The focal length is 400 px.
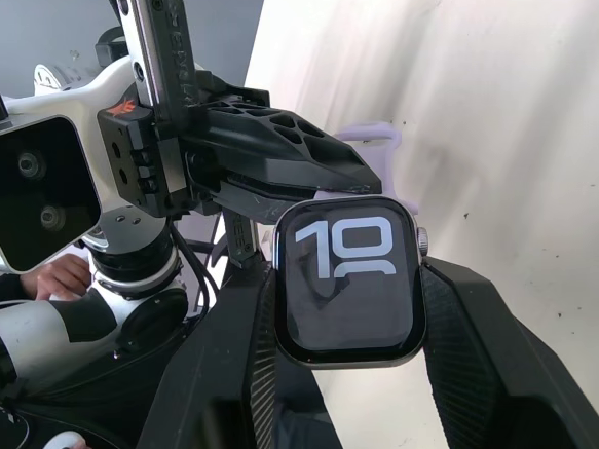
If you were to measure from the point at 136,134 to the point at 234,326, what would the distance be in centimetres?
8.9

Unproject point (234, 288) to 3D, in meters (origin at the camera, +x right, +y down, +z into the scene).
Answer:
(-0.013, 0.013, 0.084)

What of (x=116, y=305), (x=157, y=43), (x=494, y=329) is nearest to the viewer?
(x=494, y=329)

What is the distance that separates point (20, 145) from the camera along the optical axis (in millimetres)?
116

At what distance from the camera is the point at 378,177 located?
123 millimetres

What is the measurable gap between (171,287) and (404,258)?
0.275 meters

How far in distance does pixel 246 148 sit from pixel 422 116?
118mm

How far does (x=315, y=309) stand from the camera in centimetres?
9.2

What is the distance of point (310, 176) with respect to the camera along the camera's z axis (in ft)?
0.362

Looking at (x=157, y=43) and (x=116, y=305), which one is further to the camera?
(x=116, y=305)

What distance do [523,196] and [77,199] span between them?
15.2 cm

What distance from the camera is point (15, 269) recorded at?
4.73 inches

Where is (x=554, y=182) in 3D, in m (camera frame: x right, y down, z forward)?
(0.084, -0.014, 0.133)

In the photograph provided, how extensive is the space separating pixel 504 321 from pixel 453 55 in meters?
0.159

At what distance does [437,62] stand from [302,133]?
0.120 metres

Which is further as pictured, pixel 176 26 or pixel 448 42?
pixel 448 42

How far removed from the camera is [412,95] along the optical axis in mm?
216

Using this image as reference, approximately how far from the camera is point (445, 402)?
0.079 metres

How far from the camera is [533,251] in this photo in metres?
0.136

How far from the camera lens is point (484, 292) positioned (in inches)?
2.90

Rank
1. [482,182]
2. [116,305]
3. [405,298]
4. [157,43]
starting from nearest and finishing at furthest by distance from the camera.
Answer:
[405,298] < [157,43] < [482,182] < [116,305]

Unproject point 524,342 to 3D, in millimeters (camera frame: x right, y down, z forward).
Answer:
(36, 19, 63)
